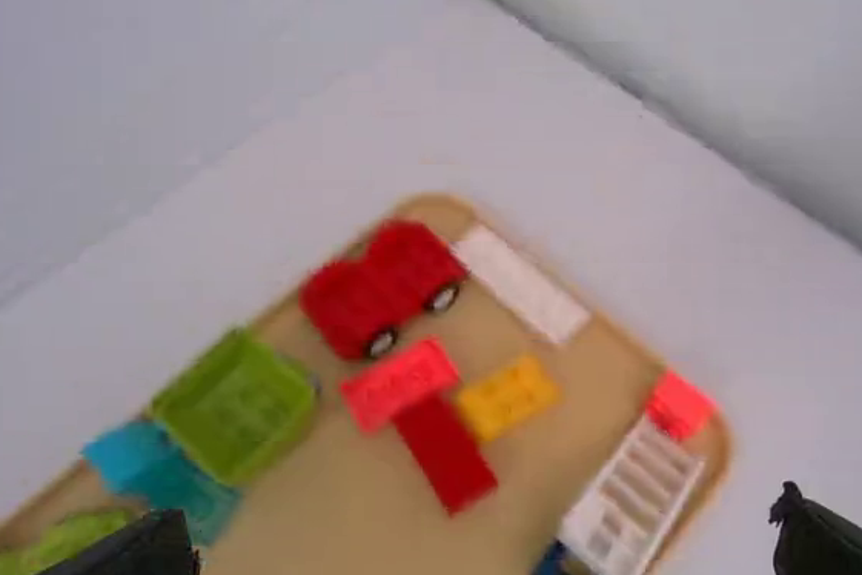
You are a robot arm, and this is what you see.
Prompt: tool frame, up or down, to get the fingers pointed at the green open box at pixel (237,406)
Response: down

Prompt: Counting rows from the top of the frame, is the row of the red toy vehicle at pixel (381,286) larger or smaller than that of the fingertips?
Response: smaller

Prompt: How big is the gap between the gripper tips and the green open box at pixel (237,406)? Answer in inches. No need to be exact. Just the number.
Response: 11

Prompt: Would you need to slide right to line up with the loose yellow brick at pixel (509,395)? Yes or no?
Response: yes

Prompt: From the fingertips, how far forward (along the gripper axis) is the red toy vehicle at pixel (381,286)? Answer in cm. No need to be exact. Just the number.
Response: 27

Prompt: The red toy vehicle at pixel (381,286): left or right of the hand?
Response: left

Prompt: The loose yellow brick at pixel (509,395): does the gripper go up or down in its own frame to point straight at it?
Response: down

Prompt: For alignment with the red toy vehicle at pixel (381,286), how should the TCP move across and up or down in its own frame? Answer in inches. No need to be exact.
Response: 2 left; 3 down

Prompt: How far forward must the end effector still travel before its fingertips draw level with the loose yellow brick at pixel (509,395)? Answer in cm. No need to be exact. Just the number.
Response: 22

